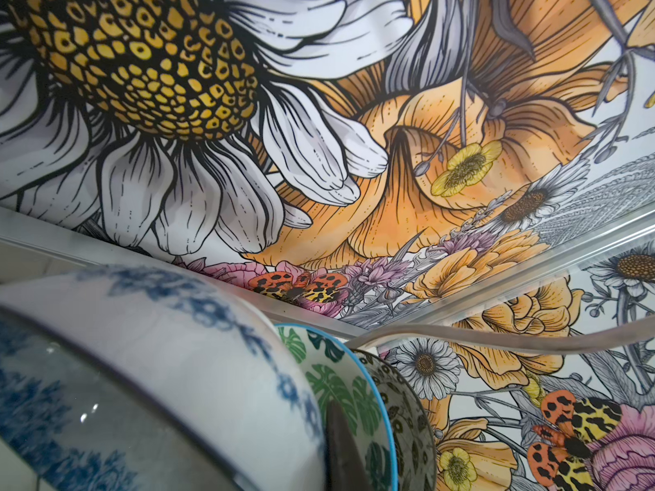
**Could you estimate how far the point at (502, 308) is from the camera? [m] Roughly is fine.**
Looks like 0.53 metres.

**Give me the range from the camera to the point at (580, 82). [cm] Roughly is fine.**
The camera is 23 centimetres from the point at (580, 82).

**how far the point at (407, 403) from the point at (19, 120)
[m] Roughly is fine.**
It's about 0.27 metres.

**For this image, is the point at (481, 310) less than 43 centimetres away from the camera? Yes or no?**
No.

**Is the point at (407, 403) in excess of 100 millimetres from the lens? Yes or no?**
Yes.

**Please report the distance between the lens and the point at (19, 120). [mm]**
The camera is 141 millimetres from the point at (19, 120).

